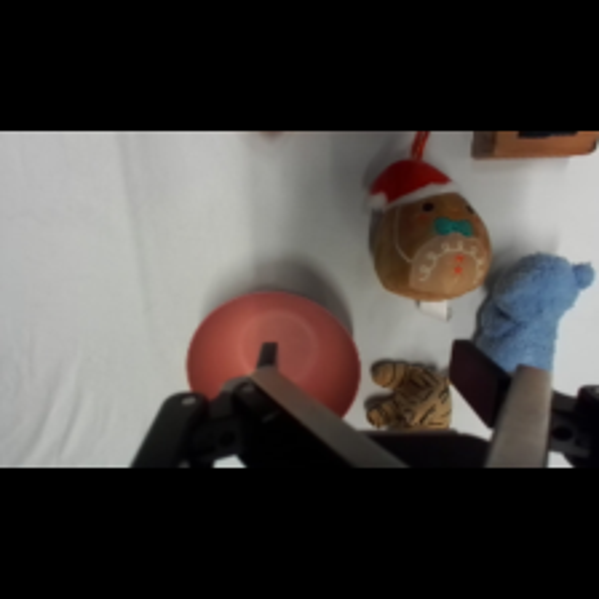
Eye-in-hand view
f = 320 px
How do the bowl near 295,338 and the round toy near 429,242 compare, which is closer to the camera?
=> The closer one is the round toy.
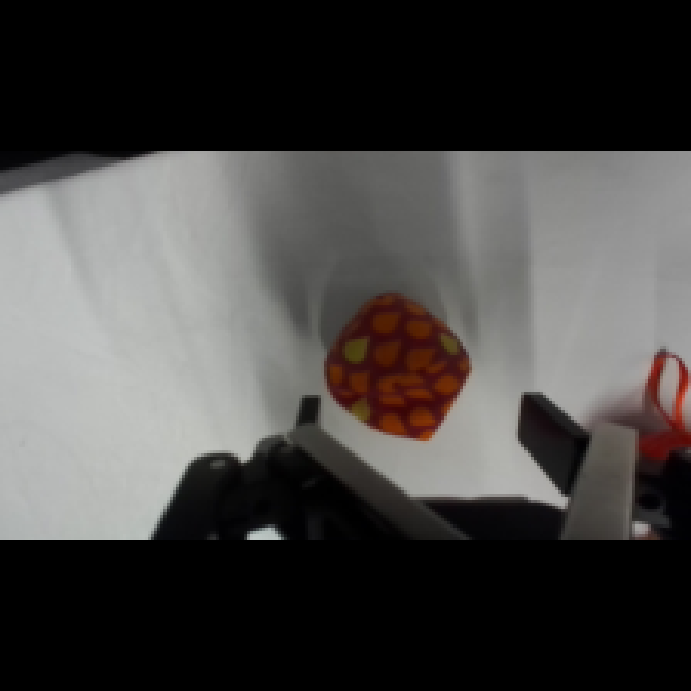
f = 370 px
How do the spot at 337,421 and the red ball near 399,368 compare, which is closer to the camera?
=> The closer one is the red ball near 399,368.
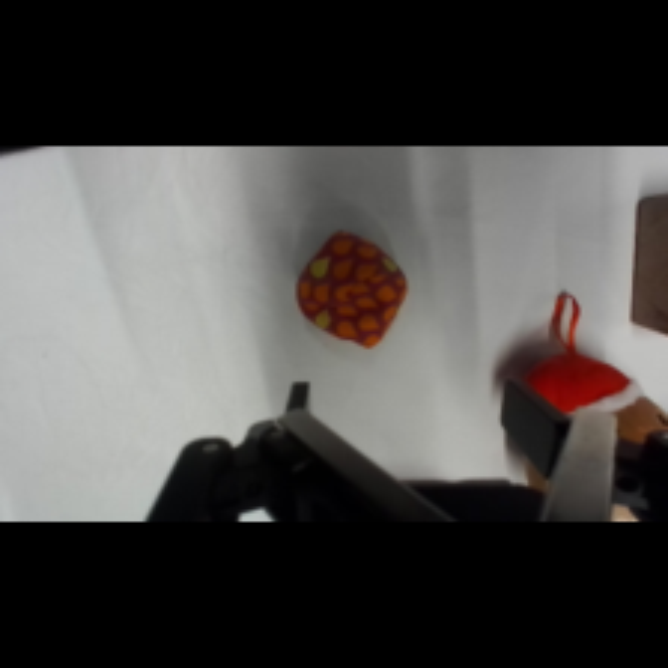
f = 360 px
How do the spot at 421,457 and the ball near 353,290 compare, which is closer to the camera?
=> The closer one is the ball near 353,290.
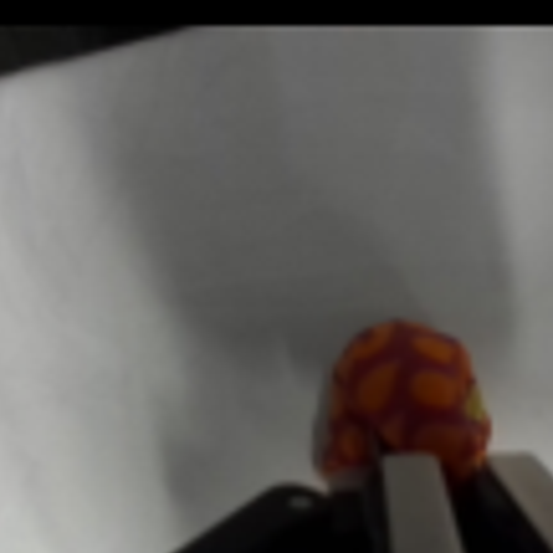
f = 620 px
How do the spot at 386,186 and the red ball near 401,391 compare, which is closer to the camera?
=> The closer one is the red ball near 401,391.
